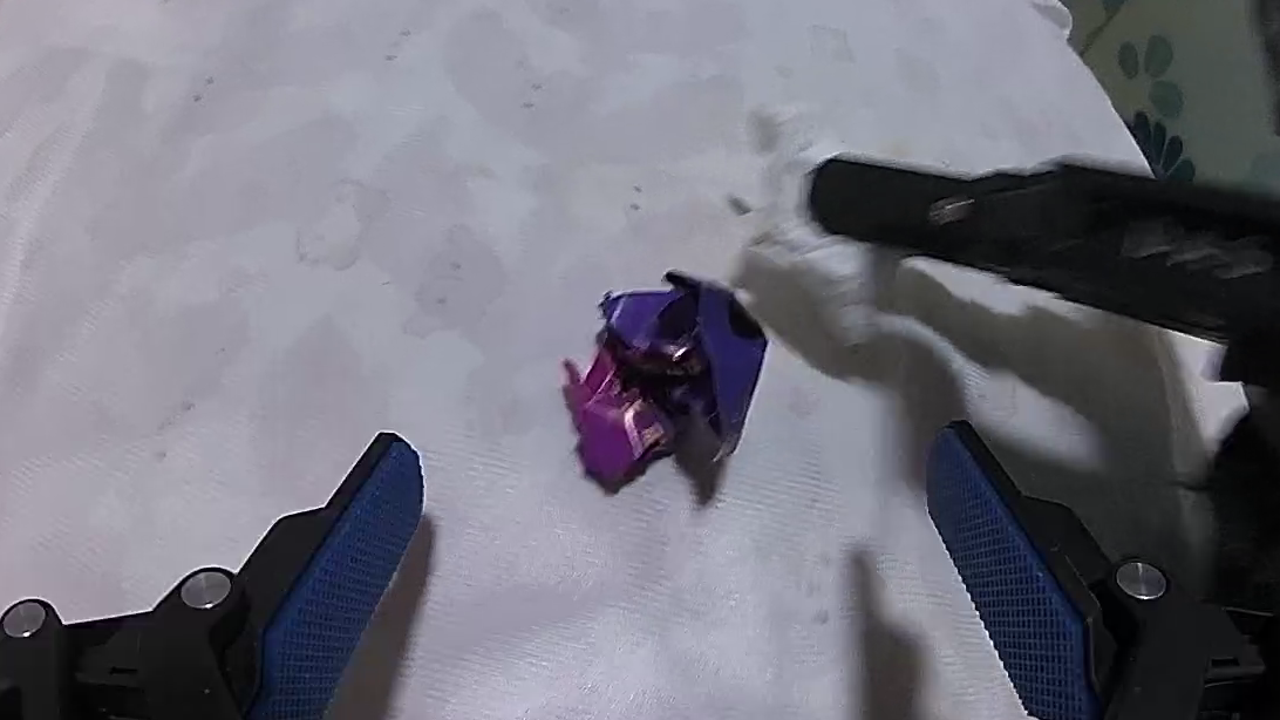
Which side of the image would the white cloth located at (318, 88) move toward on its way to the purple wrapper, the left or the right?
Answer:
Right.
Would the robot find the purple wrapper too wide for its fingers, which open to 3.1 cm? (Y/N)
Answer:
Y.
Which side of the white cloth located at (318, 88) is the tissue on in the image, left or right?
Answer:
Right.
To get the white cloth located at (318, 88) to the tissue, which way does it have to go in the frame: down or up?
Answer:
Down.
